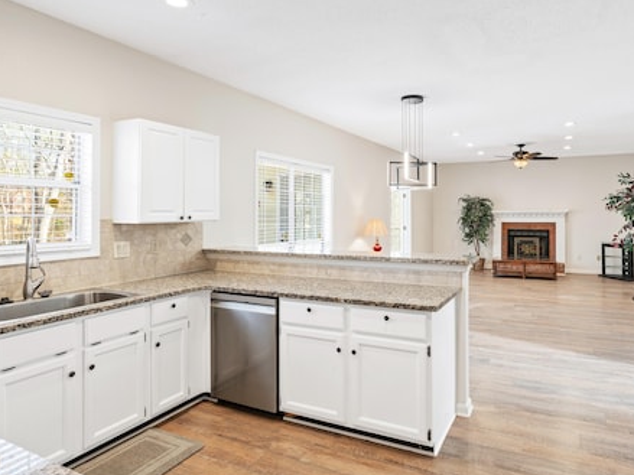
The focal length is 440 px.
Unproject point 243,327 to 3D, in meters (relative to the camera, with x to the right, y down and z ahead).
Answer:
(-0.51, 0.64, 3.28)

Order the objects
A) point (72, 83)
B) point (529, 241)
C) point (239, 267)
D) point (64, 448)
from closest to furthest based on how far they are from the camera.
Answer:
point (64, 448)
point (72, 83)
point (239, 267)
point (529, 241)

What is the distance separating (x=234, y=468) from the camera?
8.61ft

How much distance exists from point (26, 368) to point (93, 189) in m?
1.40

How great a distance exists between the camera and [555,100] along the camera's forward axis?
4679mm

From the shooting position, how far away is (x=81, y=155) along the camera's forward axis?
338 centimetres

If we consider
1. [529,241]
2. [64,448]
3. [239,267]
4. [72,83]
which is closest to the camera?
[64,448]

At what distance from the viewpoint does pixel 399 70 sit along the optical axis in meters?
3.85

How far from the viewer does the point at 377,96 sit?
15.5 feet

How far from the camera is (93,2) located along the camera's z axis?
2864 millimetres

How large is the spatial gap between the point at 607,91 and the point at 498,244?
645 centimetres

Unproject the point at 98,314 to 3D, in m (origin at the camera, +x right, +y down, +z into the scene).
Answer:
(-1.26, 0.44, 2.76)

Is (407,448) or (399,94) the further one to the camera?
(399,94)

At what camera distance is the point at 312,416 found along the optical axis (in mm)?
3016

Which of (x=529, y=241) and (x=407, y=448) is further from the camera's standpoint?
(x=529, y=241)

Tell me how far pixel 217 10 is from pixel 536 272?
855cm

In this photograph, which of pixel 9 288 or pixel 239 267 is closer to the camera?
pixel 9 288

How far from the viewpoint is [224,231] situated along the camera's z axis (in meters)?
4.58

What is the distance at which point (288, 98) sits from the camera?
495 cm

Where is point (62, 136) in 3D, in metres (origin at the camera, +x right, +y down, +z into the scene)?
(-1.76, -0.72, 3.27)

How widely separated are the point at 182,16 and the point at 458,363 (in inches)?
121

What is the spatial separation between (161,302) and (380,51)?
2.50 meters

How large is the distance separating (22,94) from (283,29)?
174 centimetres
